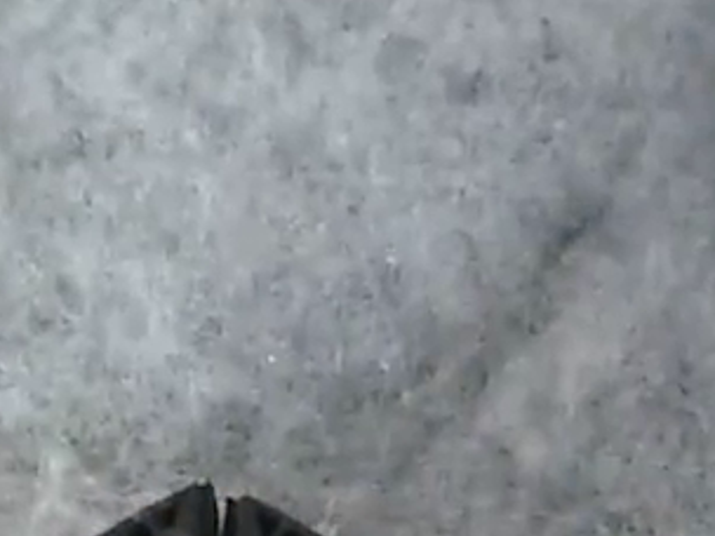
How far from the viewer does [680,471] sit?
0.477 ft

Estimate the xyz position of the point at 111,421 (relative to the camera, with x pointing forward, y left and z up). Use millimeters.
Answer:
(131, 31, -19)

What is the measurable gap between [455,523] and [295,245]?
42mm

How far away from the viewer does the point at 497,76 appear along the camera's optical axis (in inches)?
5.51

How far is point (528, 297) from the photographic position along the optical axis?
0.463 ft

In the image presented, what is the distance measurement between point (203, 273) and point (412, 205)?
2.8 centimetres

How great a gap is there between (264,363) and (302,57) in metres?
0.039

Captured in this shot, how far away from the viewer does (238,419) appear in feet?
0.439

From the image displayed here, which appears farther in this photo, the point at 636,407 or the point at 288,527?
the point at 636,407

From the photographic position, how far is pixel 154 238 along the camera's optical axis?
132mm

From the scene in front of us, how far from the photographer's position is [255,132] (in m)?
0.134

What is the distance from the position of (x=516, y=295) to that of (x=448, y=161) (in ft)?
0.064

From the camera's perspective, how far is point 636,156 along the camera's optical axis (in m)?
0.143

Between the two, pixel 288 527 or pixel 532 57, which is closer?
pixel 288 527

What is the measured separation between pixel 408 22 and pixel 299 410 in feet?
0.168

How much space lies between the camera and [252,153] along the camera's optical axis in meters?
0.134

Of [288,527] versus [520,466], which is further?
[520,466]

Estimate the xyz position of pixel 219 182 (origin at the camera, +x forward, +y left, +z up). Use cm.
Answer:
(13.4, 1.7, 1.1)

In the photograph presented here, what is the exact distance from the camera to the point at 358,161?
0.450ft

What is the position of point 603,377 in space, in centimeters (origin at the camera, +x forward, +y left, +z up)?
(14.3, -3.3, -1.5)
